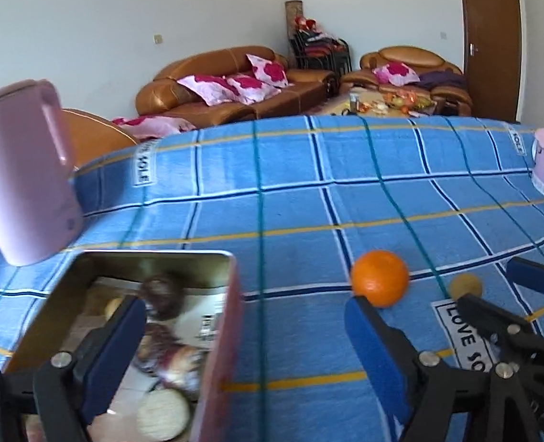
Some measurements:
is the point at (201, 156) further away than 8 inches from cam Yes
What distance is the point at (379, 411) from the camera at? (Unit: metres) Roughly 0.144 metres.
